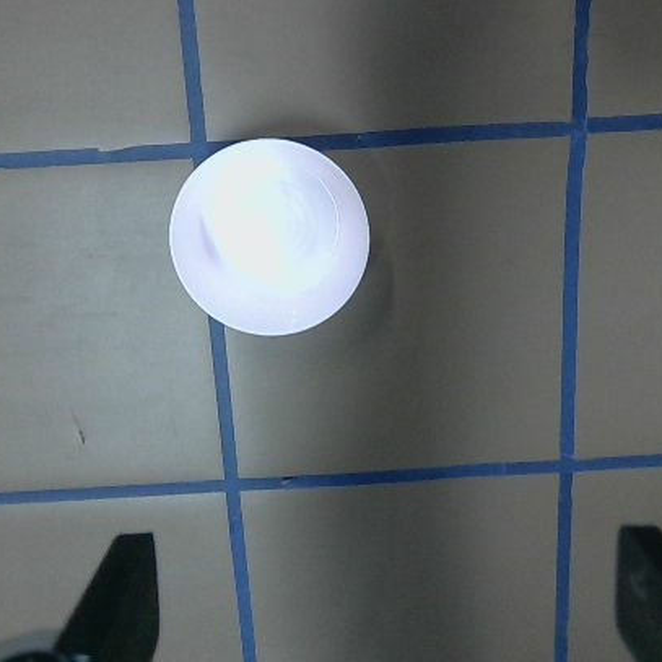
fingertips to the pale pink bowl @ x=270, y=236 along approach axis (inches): 13
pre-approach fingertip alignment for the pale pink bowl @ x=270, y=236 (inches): 2 left / 2 up
